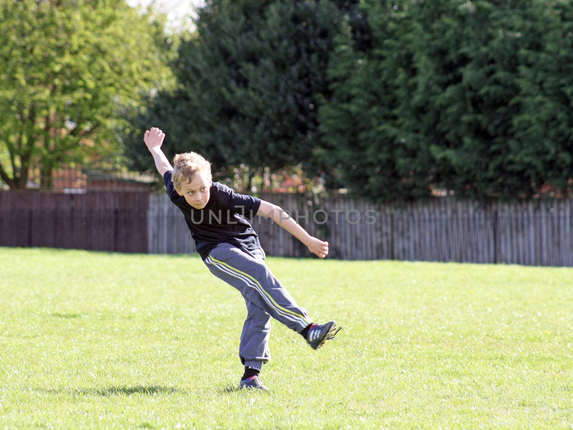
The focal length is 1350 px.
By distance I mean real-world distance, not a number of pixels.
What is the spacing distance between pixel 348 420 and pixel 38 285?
16474 mm

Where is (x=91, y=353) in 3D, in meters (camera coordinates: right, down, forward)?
(-1.74, 1.24, 12.09)

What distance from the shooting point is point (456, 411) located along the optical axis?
825 centimetres

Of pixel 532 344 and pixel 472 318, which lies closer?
pixel 532 344

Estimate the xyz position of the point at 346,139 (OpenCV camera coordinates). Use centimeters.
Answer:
(170, -216, 3863)

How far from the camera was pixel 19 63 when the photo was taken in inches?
2005

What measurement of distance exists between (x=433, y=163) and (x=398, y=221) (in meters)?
4.20

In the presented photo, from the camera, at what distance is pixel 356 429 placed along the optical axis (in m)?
7.55

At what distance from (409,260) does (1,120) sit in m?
18.6

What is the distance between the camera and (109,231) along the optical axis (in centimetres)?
4820

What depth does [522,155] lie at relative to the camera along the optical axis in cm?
3202

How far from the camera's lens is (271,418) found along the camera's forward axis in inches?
313

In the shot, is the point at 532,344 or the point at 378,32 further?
the point at 378,32

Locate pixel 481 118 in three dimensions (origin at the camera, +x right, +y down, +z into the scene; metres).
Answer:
(4.84, -2.39, 33.58)

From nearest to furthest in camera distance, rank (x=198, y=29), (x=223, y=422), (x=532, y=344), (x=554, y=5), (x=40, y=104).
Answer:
(x=223, y=422)
(x=532, y=344)
(x=554, y=5)
(x=198, y=29)
(x=40, y=104)

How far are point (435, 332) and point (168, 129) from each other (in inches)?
1183

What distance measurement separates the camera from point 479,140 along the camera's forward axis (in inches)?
1351

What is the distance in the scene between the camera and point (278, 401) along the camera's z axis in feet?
28.7

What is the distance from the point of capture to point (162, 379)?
33.3ft

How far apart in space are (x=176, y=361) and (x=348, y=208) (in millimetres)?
30287

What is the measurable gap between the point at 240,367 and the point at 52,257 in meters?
28.3

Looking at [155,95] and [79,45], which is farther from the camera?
[79,45]

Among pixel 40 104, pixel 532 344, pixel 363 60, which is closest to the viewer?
pixel 532 344
